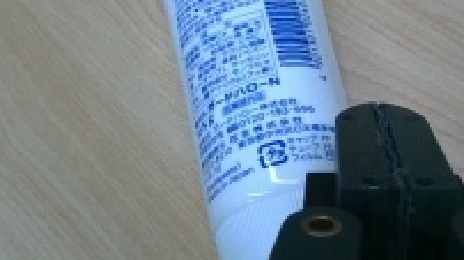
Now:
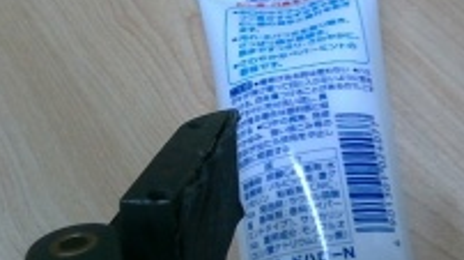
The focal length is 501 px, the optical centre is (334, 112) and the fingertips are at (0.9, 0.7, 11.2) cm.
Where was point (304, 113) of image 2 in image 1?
out of view
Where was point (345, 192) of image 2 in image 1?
[270, 39]
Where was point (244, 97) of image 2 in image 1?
out of view
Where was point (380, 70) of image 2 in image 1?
out of view
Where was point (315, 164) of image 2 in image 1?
[244, 24]
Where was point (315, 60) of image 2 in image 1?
out of view
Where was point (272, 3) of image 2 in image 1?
out of view
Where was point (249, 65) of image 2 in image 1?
out of view
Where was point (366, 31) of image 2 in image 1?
out of view
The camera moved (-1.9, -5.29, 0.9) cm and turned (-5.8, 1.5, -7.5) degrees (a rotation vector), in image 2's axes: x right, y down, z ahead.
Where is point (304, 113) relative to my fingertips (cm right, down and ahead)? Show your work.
In image 1: out of view, so can't triangulate
Depth by eye ≈ 13.0 cm
Right of the camera = (x - centre x) · depth / focal length = (304 - 334) · 13.0 / 501 = -0.8 cm
Down from the camera = (y - centre y) · depth / focal length = (113 - 112) · 13.0 / 501 = 0.0 cm
Offset = (right, down, depth) - fingertips = (-0.8, 0.0, 13.0) - (0.9, 0.7, 11.2) = (-1.7, -0.7, 1.8) cm
Between the fingers? no
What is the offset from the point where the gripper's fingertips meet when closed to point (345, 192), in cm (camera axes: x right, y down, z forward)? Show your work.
In image 1: (270, 39)
Lens distortion: small
Without the rotation = (270, 39) rotated by (5.8, -1.5, 7.5) degrees = (269, -23)
Disparity in y = -23 - 192 = -215 px
Pixels from centre = -23 - 112 = -135 px
Depth = (focal length · move down - pixels from centre · move ahead) / disparity = (501 · (-5.29) - (-135) · 0.9) / (-215) = (-2650.29 - (-121.5)) / (-215) = -2528.79 / (-215) = 11.8 cm
Right of the camera = (x - centre x) · depth / focal length = (345 - 334) · 11.8 / 501 = 0.3 cm
Down from the camera = (y - centre y) · depth / focal length = (192 - 112) · 11.8 / 501 = 1.9 cm
Offset = (right, down, depth) - fingertips = (0.3, 1.9, 11.8) - (0.9, 0.7, 11.2) = (-0.6, 1.2, 0.6) cm
Between the fingers? maybe
